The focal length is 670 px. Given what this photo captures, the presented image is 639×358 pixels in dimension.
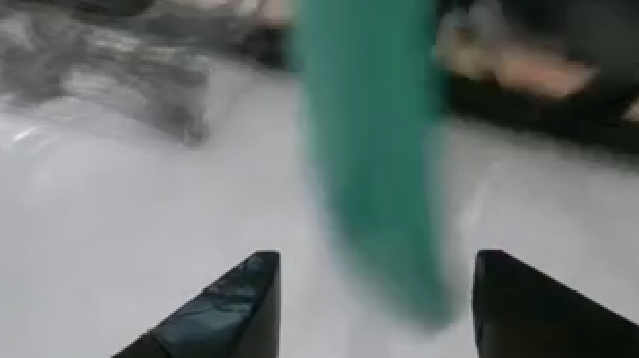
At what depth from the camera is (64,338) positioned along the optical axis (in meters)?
0.316

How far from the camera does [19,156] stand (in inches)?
17.26

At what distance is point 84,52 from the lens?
0.549 metres

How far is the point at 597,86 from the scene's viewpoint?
525mm

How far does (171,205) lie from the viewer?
16.30 inches

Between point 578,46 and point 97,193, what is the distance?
370mm

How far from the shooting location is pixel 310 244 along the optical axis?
400mm

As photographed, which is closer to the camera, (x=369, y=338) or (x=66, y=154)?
(x=369, y=338)

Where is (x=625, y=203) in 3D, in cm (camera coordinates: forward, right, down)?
(48.4, 22.3, 1.8)

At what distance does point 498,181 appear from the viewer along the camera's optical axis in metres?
0.487

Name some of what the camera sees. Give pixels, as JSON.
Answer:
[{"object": "teal handle", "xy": [357, 48]}]

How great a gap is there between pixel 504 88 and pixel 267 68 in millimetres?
208

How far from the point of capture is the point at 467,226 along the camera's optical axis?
434mm

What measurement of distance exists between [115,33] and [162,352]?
55.4 cm

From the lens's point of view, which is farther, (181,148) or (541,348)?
(181,148)

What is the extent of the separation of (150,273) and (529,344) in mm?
303

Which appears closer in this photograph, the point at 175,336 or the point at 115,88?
the point at 175,336

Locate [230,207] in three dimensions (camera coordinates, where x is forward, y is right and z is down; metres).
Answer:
(0.420, -0.056, 0.018)
